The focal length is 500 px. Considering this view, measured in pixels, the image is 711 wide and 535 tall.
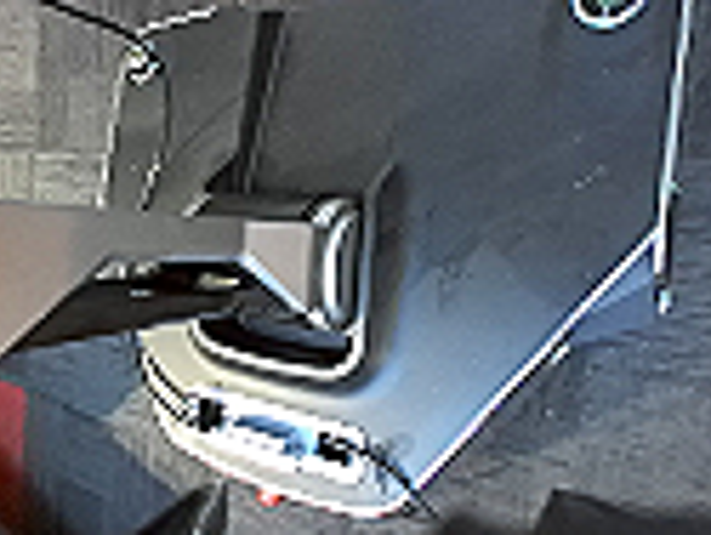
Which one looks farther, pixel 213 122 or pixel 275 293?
pixel 213 122

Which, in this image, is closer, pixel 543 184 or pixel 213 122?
pixel 543 184

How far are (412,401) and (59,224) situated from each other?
1.137ft

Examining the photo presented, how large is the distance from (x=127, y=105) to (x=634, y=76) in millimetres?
590

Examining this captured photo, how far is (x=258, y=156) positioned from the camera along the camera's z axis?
592 mm

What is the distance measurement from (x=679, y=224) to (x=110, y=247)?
0.67m

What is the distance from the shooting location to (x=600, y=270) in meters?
0.42

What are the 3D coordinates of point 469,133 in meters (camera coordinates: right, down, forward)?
(0.103, -0.123, 0.473)

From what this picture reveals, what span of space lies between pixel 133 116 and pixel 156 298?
17.76 inches

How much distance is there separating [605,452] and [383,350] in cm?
39.3

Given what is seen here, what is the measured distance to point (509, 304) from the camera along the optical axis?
1.463 ft

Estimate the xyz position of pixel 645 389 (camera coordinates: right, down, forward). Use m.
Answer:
(0.363, 0.154, 0.666)

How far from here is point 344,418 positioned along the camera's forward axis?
49.4 centimetres

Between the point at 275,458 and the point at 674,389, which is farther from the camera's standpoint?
the point at 674,389

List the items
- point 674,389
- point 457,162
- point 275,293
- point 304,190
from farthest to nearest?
point 674,389 > point 304,190 > point 457,162 > point 275,293

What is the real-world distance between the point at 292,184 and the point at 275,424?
266 mm

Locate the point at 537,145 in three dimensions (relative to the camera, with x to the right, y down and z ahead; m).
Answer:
(0.155, -0.105, 0.448)

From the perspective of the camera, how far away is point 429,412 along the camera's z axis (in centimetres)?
46.3

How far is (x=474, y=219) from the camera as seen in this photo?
0.46 m

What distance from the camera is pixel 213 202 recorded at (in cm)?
49.0

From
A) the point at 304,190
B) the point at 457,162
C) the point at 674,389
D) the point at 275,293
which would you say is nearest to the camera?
the point at 275,293

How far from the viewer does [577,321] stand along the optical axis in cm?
43.0

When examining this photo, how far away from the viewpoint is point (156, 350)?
0.60 metres
